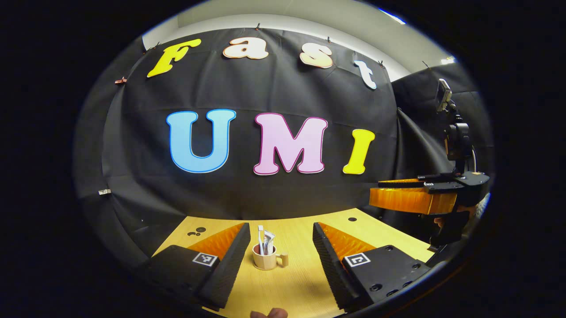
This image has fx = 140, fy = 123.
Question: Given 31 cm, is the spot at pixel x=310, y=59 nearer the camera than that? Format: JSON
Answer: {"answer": false}

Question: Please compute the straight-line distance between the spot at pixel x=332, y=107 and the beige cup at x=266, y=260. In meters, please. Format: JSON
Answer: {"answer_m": 0.816}

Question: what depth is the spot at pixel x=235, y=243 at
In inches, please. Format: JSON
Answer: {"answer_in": 3.8}

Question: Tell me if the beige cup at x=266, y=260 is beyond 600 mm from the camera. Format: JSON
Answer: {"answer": false}

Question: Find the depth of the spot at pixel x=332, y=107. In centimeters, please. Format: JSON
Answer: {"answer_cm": 66.3}

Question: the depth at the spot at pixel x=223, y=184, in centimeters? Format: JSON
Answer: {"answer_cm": 61.9}

